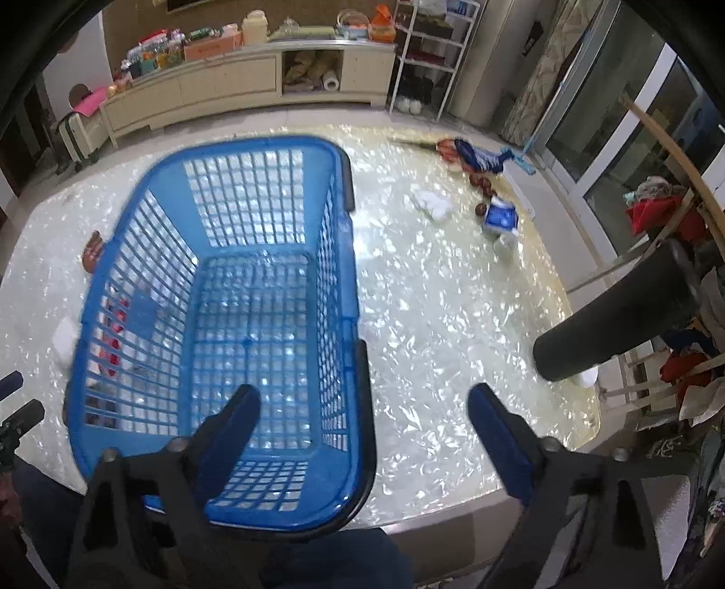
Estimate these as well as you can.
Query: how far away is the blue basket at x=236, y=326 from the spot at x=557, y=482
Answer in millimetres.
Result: 267 mm
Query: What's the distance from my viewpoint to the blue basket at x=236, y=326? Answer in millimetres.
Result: 248 mm
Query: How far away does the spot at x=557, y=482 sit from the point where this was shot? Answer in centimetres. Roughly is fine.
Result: 5 cm
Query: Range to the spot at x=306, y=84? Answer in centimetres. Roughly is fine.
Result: 125 cm
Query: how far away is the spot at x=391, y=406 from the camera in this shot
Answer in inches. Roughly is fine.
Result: 10 in
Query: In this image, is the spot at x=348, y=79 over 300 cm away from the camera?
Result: Nope
